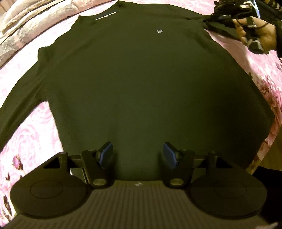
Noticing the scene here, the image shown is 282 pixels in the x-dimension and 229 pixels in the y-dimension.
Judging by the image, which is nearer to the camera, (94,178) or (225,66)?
(94,178)

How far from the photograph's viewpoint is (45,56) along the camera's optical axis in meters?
0.271

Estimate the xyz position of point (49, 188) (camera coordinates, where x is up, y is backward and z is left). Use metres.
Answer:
(-0.036, -0.048, 0.047)

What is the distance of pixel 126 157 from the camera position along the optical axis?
0.659 ft

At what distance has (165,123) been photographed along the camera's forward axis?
220 mm

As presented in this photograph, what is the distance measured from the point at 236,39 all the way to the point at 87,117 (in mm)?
531

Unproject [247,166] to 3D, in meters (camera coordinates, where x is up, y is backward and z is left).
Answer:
(-0.101, -0.193, -0.222)

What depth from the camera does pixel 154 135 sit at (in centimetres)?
21.3

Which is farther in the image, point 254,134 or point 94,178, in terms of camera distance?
point 254,134

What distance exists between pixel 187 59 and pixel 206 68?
0.162 feet

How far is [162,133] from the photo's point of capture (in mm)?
215

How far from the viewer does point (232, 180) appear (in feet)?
0.177

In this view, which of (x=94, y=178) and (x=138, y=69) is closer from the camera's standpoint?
(x=94, y=178)

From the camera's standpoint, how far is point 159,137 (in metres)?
0.212

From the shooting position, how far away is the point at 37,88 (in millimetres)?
236

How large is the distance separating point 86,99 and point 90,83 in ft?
0.112

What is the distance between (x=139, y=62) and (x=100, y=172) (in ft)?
0.781
